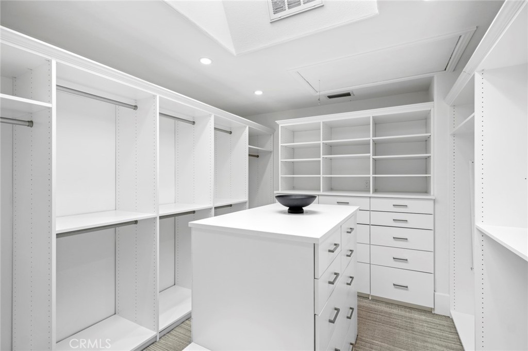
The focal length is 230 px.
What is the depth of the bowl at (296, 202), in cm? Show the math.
Edges: (275, 197), (316, 197)
Real span ≈ 31.1 cm
Apparent span = 316 - 275 = 41 px
Depth = focal length * real span / apparent span = 230 * 31.1 / 41 = 174.5 cm
